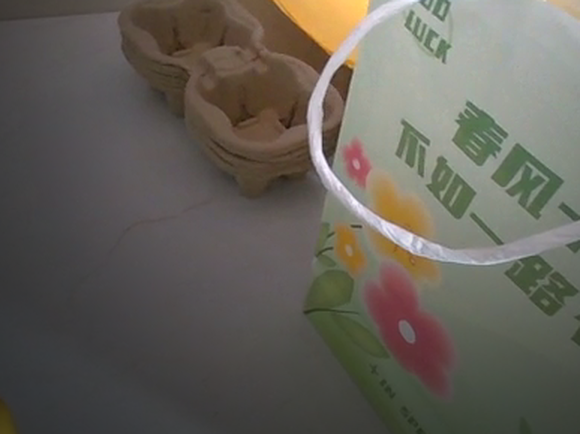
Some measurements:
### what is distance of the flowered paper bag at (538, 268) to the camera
7.4 inches

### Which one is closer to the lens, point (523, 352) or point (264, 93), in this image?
point (523, 352)

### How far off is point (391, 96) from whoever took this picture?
8.9 inches

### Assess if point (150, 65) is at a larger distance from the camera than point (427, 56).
yes

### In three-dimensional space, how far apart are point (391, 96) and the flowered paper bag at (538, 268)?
3.3 inches

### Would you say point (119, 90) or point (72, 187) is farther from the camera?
point (119, 90)

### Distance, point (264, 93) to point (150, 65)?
3.6 inches

